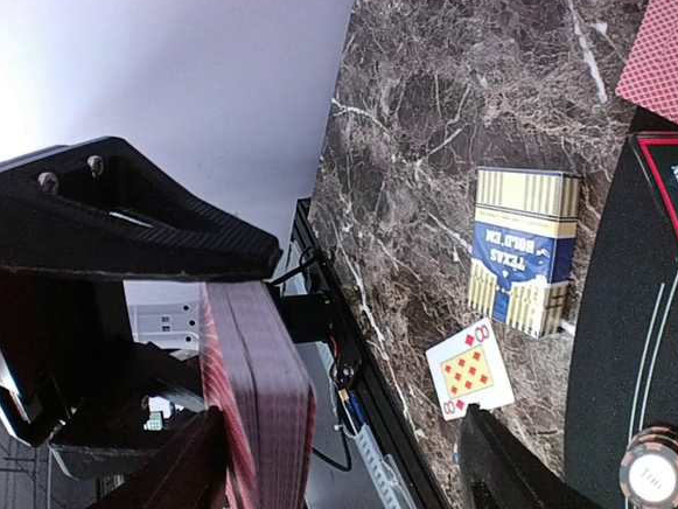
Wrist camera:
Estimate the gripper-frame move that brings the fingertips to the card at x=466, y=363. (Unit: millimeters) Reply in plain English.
You'd move 91 mm right, 123 mm down and 146 mm forward.
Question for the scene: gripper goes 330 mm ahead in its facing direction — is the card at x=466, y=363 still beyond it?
no
